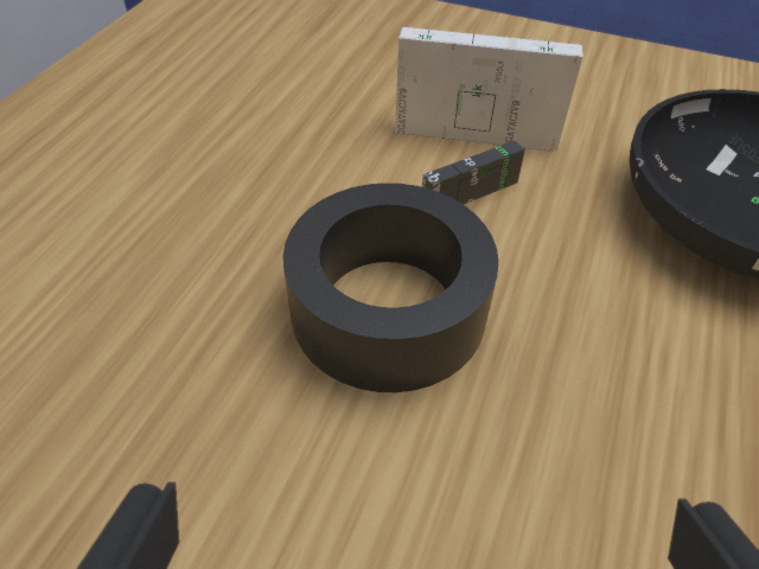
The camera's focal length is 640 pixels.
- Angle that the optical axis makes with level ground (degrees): 49 deg
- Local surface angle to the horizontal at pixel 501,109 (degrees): 90 deg
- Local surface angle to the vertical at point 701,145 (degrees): 54 deg
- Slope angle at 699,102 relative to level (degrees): 85 deg
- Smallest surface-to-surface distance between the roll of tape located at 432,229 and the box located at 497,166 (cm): 2.6 centimetres
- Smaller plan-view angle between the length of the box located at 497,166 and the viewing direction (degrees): 59 deg
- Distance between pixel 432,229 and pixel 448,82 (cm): 14.0 centimetres
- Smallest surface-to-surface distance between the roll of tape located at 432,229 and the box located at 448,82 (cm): 11.5 centimetres
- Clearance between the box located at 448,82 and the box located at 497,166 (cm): 3.3 centimetres
